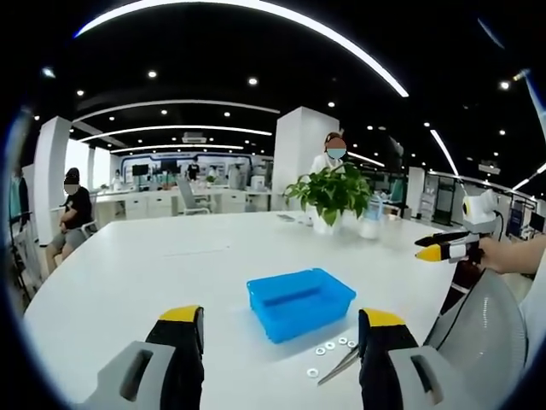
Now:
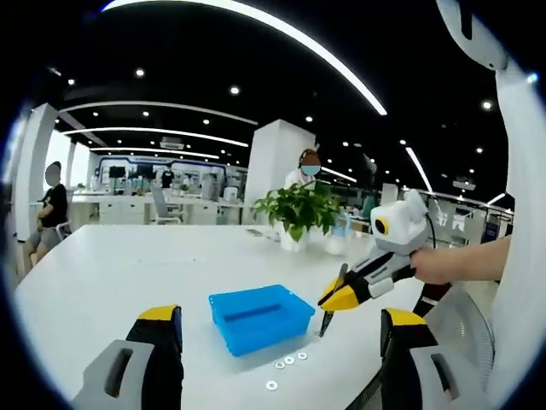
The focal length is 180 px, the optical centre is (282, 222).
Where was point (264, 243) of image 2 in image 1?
[296, 228]
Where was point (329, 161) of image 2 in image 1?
[355, 145]
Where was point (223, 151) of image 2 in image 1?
[247, 141]
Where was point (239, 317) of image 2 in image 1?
[277, 302]
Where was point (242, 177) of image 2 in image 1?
[268, 165]
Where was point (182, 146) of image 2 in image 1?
[204, 139]
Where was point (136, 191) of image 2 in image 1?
[162, 186]
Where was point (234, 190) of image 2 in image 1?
[261, 178]
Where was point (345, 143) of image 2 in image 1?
[370, 127]
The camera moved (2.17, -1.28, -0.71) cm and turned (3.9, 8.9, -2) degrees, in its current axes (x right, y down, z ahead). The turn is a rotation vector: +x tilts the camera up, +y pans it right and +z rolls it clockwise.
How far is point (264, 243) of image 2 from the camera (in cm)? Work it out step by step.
Match in image 1: (296, 228)
Lens distortion: small
With the camera's turn undone = (296, 228) rotated by (-3.9, -8.9, 2) degrees = (268, 240)
Parallax in x = 268 - 264 = 4 px, too small to triangulate
Estimated depth ~ 89.8 cm
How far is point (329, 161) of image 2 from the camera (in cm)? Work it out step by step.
Match in image 1: (355, 145)
Lens distortion: too large to triangulate
Estimated depth ~ 478.8 cm
